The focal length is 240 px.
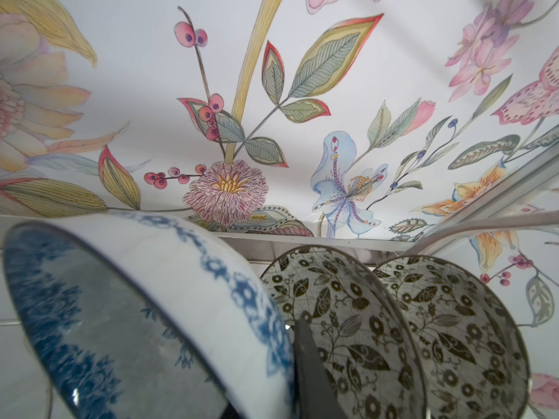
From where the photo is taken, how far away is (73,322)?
0.107 m

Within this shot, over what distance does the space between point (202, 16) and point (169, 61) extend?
0.035 meters

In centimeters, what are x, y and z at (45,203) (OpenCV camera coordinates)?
(-19.3, -0.5, 19.3)

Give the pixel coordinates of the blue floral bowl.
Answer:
(156, 308)

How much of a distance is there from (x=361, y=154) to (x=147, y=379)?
10.80 inches

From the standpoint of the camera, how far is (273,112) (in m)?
0.207

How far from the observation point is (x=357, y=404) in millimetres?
150

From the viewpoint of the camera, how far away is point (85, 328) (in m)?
0.110

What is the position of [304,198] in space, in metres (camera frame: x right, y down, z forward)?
(0.034, -0.015, 0.314)

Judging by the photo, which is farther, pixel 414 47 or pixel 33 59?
pixel 414 47

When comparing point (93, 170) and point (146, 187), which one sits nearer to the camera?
point (93, 170)

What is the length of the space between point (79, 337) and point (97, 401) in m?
0.028

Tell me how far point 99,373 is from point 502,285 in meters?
0.587

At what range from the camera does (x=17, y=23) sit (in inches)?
4.73

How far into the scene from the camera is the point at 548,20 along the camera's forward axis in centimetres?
21.0

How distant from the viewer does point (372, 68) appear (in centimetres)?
20.3

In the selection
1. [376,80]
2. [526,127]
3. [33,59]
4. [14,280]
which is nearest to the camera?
[14,280]

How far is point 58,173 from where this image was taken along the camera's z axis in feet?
0.599
